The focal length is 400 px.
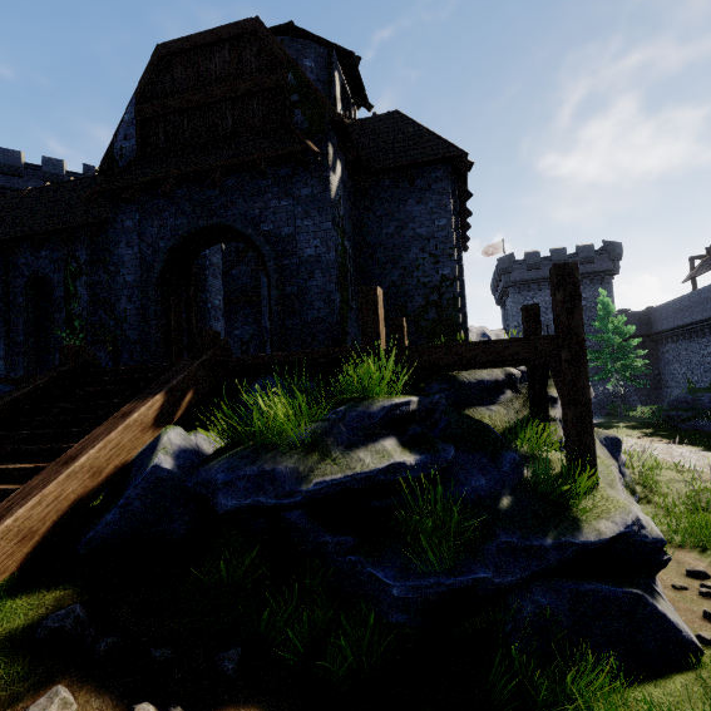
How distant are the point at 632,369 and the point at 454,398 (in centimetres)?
2993

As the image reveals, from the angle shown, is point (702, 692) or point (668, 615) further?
point (668, 615)

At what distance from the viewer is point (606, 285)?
130 ft

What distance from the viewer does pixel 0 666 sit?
3007 mm

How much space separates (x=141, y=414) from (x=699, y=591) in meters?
8.45

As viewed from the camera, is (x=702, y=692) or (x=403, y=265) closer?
(x=702, y=692)

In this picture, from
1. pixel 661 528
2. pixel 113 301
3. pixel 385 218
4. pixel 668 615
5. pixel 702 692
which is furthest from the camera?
pixel 385 218

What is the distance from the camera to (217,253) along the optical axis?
14583 mm

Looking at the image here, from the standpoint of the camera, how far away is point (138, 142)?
1132 centimetres

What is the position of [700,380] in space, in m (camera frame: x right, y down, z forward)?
(29.43, 2.14, 33.00)

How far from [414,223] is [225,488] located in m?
10.3

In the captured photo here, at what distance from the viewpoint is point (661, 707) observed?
3568 millimetres

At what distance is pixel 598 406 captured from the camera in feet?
128

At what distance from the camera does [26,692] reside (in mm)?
2885

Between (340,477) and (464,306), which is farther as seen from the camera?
(464,306)

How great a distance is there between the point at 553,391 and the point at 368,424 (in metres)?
6.68

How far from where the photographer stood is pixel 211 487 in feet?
13.8

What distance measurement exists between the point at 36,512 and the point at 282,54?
11.1 metres

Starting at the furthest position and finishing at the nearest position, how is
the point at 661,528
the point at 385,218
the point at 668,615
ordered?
the point at 385,218
the point at 661,528
the point at 668,615

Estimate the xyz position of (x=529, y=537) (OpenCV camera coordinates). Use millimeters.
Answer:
(1987, 2070, 4429)

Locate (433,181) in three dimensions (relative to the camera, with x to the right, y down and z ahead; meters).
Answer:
(2.37, -5.26, 12.22)

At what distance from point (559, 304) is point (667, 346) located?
139 feet

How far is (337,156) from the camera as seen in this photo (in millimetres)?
10578
